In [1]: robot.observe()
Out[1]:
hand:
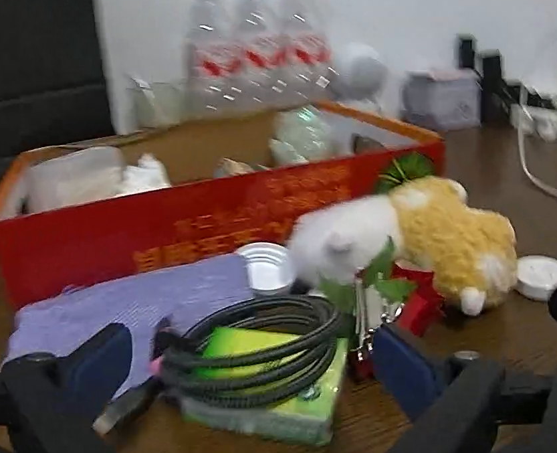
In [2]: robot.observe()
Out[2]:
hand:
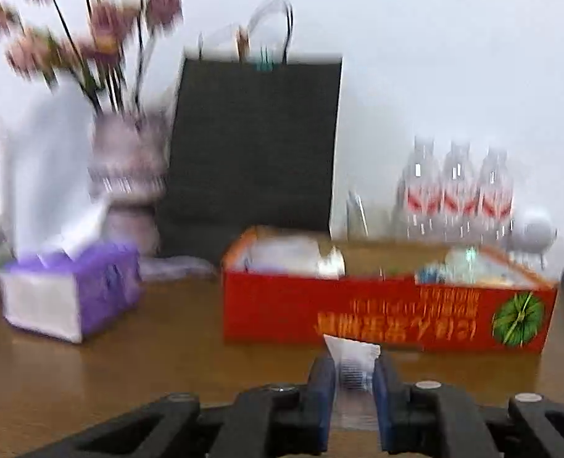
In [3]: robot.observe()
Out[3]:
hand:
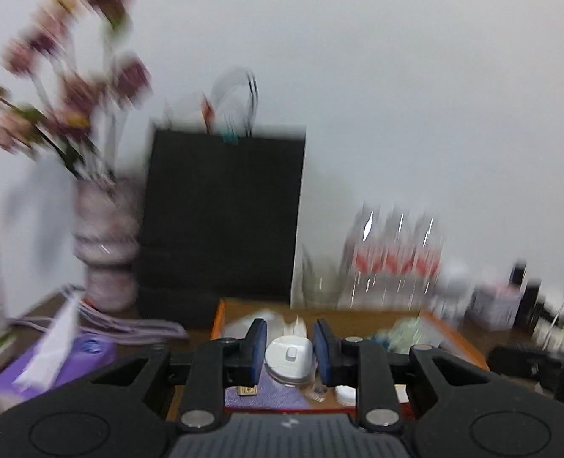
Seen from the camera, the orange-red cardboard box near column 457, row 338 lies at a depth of 14.8 in.
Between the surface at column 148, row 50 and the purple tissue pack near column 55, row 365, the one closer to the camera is the purple tissue pack near column 55, row 365.
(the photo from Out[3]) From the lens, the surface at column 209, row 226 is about 18.8 in away.
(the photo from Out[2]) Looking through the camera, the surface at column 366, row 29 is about 28.4 in away.
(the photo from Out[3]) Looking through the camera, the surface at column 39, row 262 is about 23.5 in away.
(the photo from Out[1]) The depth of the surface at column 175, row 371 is 8.1 in.
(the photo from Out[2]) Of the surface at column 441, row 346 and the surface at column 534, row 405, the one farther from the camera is the surface at column 441, row 346.
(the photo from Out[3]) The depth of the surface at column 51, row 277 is 23.7 in.
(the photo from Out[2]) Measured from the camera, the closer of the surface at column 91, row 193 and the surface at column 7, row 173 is the surface at column 7, row 173.
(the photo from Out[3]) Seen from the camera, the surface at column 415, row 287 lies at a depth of 22.4 in.
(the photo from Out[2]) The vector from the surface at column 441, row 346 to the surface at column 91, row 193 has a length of 22.9 in.
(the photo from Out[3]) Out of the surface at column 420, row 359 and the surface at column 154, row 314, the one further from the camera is the surface at column 154, row 314.
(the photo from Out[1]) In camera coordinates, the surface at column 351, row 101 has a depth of 26.9 in.
